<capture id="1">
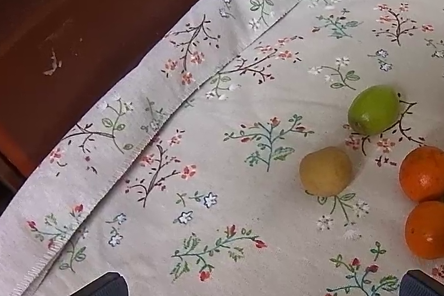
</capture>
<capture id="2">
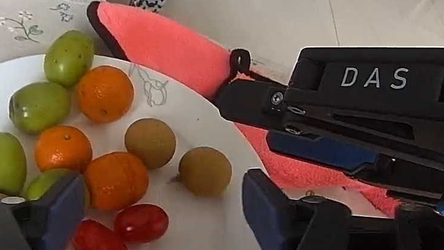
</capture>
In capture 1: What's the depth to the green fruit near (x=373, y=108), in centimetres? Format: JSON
{"value_cm": 24.6}
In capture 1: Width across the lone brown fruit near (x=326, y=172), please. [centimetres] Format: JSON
{"value_cm": 3.2}
